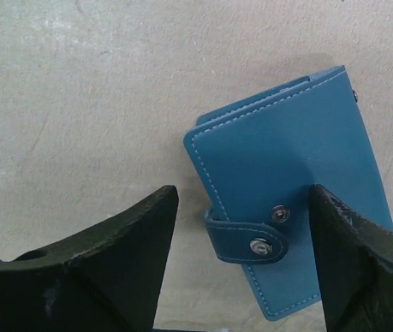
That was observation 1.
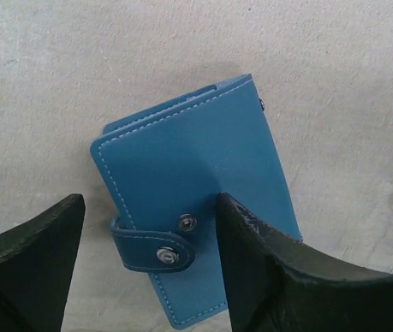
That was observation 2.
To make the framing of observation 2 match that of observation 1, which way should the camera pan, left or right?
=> left
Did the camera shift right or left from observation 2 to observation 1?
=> left
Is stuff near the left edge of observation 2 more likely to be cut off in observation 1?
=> no
